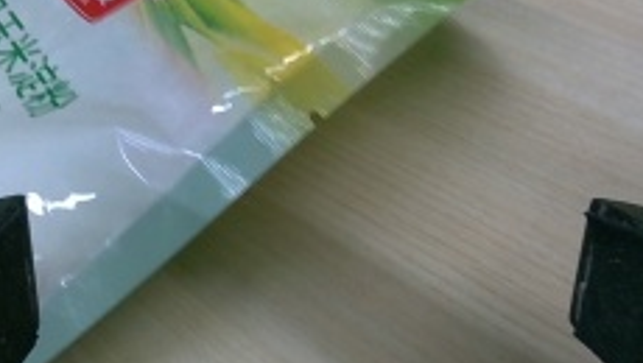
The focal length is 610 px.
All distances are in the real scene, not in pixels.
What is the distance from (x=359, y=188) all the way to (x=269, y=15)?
0.147ft

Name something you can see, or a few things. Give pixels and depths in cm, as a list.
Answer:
- bag (23, 87): 14.4 cm

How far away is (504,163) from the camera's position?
13.8 centimetres

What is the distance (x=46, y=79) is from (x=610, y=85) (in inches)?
5.10

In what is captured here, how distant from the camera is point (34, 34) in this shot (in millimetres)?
149

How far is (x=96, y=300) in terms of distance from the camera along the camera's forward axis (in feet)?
0.443

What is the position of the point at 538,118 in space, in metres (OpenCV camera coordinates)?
(0.047, -0.014, 0.139)

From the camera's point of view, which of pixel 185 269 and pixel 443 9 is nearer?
pixel 443 9

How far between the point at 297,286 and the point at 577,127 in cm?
7.0

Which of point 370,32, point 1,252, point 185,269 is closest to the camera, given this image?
point 1,252

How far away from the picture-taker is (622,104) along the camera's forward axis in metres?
0.135

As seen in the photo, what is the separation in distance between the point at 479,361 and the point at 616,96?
63mm

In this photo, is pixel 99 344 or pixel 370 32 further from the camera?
pixel 99 344

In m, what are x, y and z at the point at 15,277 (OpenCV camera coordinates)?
(-0.043, 0.014, 0.081)

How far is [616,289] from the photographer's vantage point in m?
0.090

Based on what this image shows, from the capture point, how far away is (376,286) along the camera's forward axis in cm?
13.8

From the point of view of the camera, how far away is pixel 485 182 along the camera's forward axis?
0.138 metres

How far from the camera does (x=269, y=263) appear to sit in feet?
0.479
